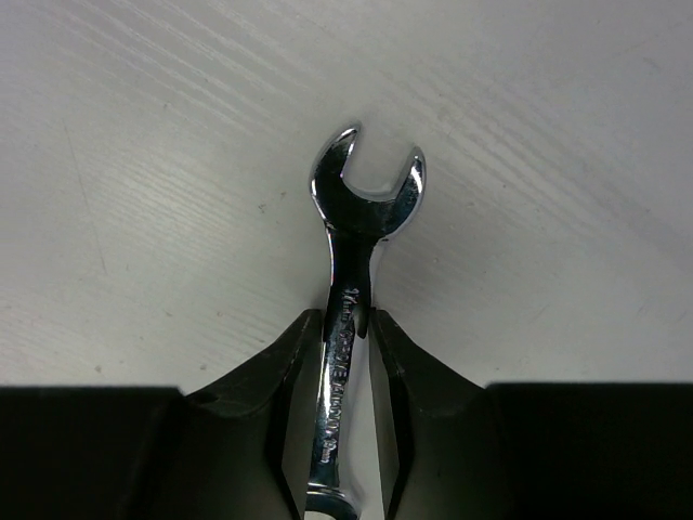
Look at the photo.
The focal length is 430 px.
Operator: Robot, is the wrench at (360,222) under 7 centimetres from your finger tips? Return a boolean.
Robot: true
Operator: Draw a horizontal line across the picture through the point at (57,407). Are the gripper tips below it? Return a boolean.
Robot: false
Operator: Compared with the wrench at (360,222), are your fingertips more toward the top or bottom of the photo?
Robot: bottom
